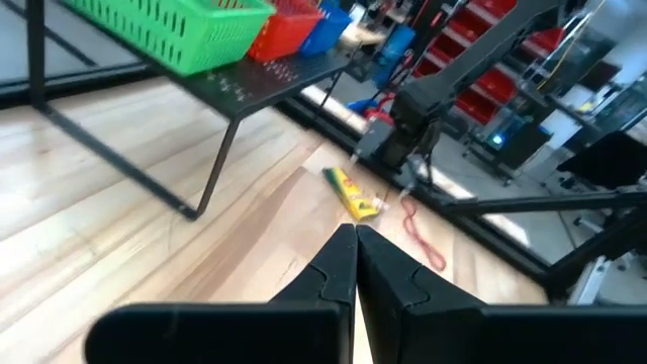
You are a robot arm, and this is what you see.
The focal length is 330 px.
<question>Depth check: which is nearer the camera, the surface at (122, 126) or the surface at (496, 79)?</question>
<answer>the surface at (122, 126)</answer>
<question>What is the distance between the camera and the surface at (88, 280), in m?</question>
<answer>approximately 0.246 meters</answer>
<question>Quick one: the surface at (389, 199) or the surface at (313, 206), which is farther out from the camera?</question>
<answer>the surface at (389, 199)</answer>
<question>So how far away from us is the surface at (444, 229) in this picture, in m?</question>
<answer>approximately 0.564 meters</answer>
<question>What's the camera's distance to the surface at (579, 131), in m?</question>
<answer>approximately 3.485 meters</answer>
